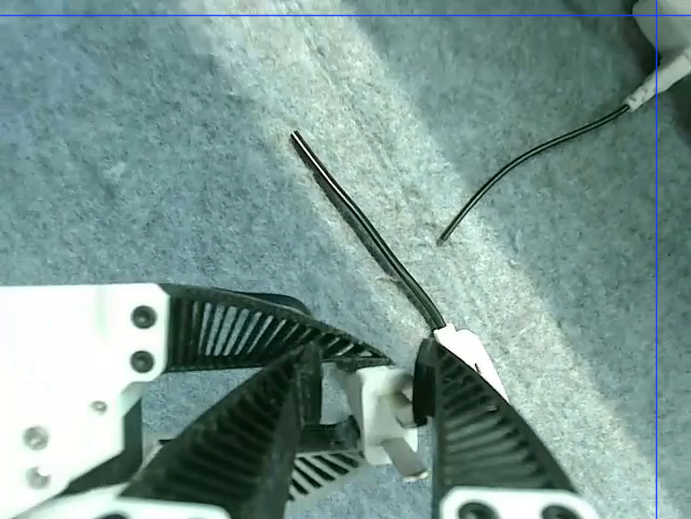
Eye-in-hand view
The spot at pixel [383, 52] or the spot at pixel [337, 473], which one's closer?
the spot at pixel [337, 473]
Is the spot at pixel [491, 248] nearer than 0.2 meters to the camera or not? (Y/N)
N
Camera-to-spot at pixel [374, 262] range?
0.27 meters
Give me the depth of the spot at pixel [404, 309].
0.27 meters
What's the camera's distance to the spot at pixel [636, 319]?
0.29 meters
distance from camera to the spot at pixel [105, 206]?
0.25 meters
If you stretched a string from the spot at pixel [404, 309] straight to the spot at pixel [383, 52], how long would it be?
0.14 meters
